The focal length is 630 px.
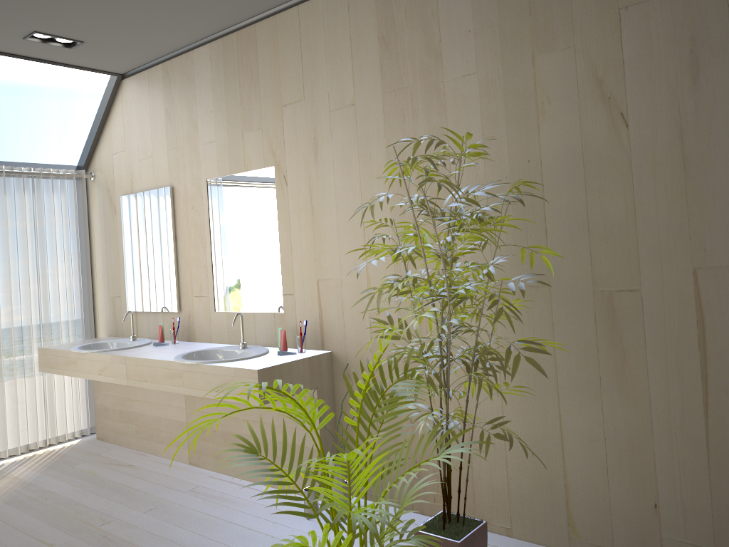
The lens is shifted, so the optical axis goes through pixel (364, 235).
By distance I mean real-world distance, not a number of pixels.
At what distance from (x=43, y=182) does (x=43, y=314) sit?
3.25 ft

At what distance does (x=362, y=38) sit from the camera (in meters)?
3.26

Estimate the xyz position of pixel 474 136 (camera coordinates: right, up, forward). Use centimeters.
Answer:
(50, 45, 286)

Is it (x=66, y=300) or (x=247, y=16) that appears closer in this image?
(x=247, y=16)

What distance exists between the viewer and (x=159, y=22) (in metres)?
3.76

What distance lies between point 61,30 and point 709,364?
3816 mm

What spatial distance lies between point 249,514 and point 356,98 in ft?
7.29

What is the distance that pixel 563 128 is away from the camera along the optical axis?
2.60 m

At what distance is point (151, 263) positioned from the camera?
14.8 ft

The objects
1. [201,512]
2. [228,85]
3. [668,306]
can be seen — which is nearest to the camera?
[668,306]

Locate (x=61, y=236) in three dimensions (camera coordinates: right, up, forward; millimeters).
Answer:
(-2323, -3, 4834)

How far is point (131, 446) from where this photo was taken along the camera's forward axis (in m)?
4.55

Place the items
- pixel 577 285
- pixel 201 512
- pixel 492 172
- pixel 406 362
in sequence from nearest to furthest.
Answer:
pixel 406 362, pixel 577 285, pixel 492 172, pixel 201 512

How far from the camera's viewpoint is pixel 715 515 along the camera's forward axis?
2280 mm

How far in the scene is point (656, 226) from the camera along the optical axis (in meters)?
2.38

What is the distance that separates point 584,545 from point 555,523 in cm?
13

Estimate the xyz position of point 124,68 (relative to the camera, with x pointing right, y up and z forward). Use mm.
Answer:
(-1751, 1216, 4591)

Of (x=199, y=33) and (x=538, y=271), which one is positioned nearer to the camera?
(x=538, y=271)

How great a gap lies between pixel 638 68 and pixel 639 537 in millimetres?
1810

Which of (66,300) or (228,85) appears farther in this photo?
(66,300)

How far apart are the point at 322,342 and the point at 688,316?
73.9 inches

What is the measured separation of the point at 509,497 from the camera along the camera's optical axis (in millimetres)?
2799

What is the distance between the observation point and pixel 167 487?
372cm
